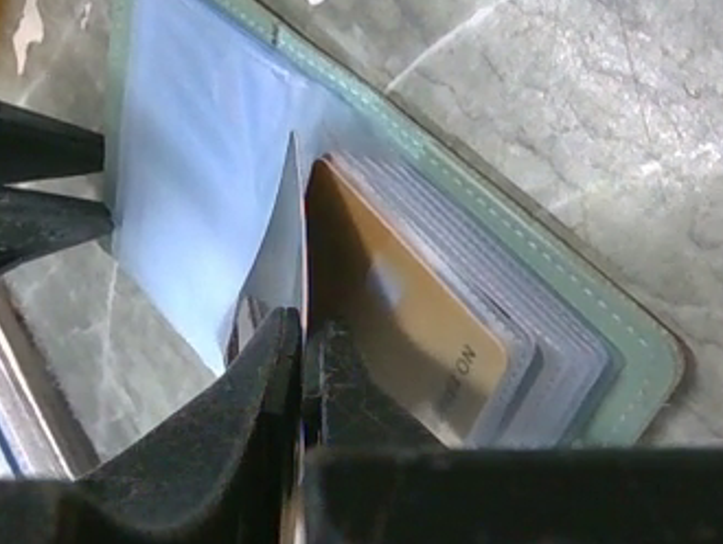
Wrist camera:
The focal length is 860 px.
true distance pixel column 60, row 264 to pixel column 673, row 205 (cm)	24.0
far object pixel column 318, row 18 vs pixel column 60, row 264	pixel column 60, row 264
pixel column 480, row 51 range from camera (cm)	14.3
